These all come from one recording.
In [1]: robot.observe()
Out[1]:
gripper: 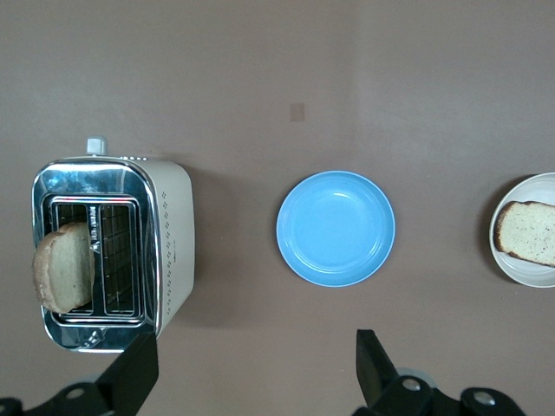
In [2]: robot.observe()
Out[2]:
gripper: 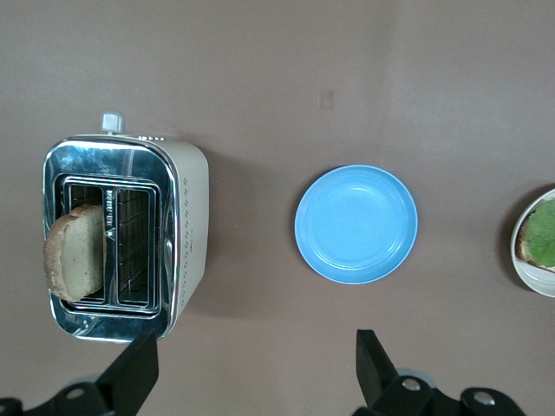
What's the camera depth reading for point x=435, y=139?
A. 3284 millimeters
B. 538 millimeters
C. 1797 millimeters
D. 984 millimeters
B
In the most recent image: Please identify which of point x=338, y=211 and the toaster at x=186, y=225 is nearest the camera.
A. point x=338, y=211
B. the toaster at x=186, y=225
B
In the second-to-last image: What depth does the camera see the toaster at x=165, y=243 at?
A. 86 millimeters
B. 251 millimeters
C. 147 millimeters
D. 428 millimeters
D
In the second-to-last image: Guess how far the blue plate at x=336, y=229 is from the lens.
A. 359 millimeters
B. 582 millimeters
B
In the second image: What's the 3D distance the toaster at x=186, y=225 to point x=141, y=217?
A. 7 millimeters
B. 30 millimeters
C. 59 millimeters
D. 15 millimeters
C
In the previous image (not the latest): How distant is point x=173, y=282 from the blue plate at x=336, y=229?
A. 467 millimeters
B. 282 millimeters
B
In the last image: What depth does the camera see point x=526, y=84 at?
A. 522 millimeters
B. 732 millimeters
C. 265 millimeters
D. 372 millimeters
A
